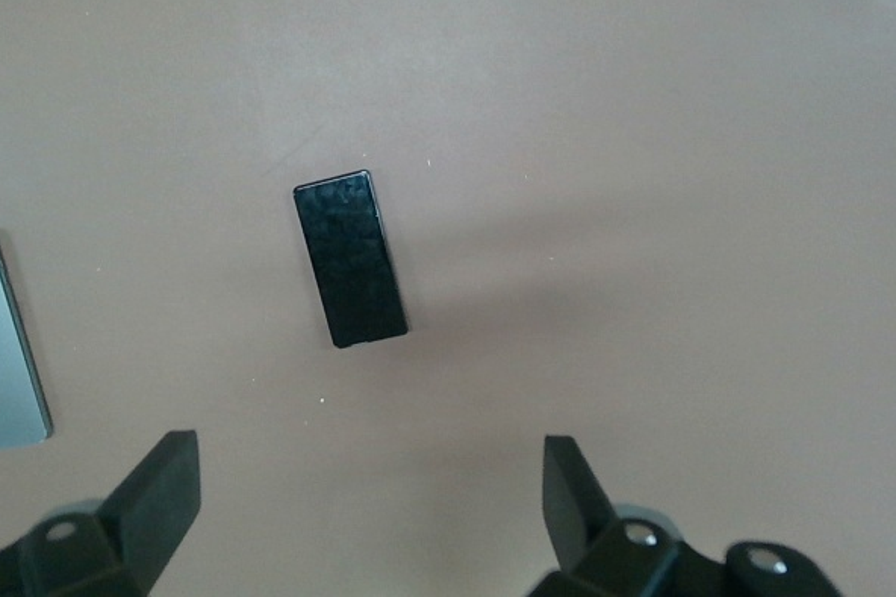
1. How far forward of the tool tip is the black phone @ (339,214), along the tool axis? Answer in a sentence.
The forward distance from the fingertips along the gripper's axis to the black phone @ (339,214) is 0.381 metres.
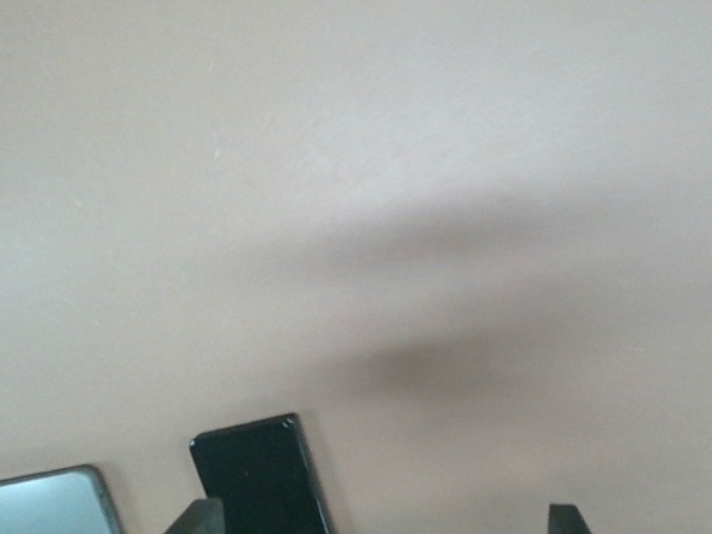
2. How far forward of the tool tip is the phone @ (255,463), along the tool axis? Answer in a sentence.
The forward distance from the fingertips along the gripper's axis to the phone @ (255,463) is 0.188 metres.
